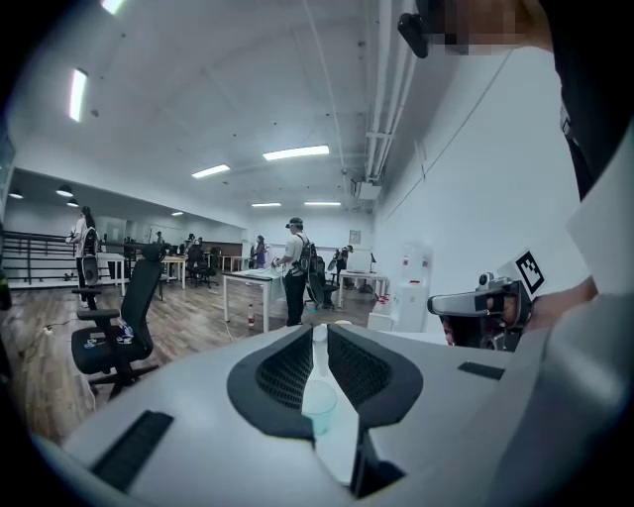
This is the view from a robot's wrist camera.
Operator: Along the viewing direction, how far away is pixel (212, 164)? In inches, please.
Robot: Roughly 131.3 in.
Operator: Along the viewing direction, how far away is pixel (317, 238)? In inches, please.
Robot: Roughly 204.4 in.
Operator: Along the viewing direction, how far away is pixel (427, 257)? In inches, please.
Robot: Roughly 54.3 in.
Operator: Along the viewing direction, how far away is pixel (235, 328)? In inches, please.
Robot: Roughly 70.6 in.
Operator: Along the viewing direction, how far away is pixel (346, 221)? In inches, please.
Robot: Roughly 201.5 in.
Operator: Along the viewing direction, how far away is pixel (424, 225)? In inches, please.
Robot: Roughly 60.9 in.
